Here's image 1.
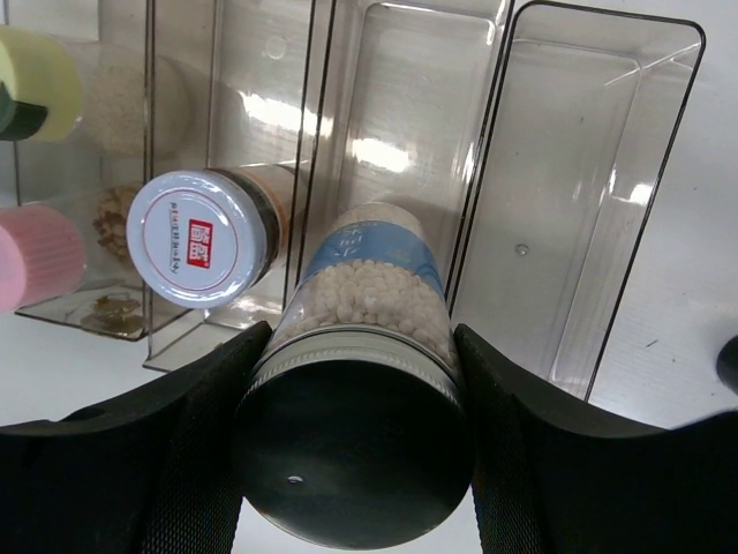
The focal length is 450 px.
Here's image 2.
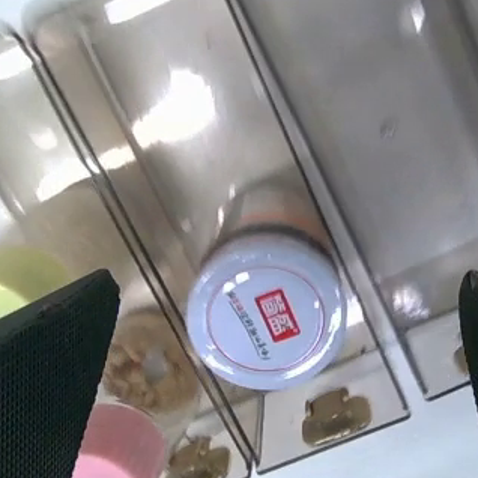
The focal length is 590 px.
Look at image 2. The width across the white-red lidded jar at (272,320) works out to 6.0 cm.
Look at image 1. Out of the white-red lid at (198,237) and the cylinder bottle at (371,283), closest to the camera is the cylinder bottle.
